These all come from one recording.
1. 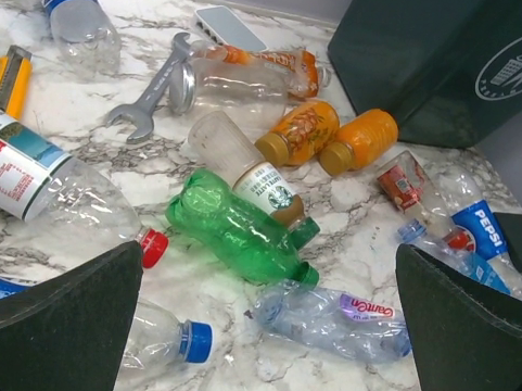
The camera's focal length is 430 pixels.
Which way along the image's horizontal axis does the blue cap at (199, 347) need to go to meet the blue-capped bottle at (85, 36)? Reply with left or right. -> left
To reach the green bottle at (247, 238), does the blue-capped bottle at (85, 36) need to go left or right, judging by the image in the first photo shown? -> right
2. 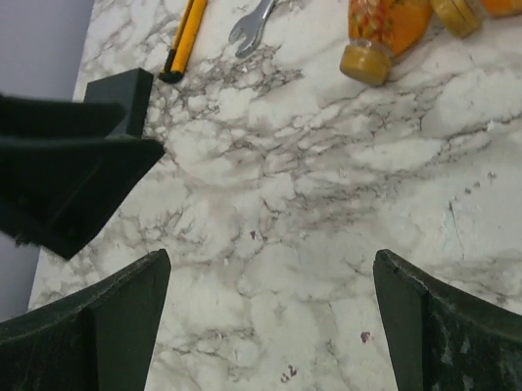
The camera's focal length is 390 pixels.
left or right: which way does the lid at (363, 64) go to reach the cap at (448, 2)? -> right
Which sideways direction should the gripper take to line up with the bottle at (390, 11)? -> right
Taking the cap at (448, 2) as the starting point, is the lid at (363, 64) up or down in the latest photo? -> down
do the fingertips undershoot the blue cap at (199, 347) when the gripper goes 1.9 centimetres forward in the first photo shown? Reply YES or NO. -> YES
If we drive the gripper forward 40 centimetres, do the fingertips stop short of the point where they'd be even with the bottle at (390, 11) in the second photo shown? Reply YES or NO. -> NO
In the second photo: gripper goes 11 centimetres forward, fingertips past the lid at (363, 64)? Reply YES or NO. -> NO
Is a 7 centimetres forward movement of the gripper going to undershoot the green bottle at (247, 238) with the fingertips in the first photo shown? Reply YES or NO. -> YES
